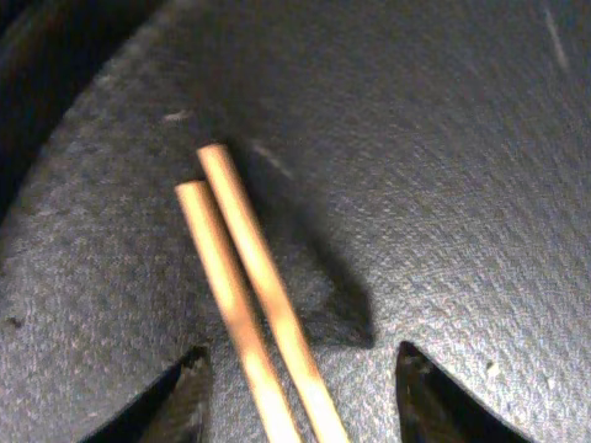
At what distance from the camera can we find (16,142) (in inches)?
3.29

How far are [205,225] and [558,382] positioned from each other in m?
0.108

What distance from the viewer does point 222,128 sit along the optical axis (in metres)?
0.088

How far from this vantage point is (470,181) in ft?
0.317

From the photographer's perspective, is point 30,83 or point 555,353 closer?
point 30,83

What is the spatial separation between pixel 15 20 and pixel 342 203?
0.252 feet

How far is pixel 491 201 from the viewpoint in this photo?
9.8 centimetres

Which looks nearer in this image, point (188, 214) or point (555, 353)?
point (188, 214)

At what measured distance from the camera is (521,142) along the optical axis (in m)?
0.097

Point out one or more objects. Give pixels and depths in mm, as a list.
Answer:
- chopsticks (230, 266): 90 mm

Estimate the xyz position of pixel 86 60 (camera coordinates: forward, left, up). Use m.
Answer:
(0.082, 0.042, 0.033)

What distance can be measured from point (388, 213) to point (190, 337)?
56 millimetres

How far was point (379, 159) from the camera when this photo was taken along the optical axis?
9.3 cm

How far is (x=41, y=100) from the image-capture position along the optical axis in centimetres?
8.3

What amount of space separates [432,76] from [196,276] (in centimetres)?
7.1

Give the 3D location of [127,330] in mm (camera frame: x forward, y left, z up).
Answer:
(94, 39, -25)

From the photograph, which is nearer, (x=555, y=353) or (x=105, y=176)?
(x=105, y=176)

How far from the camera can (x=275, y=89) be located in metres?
0.088
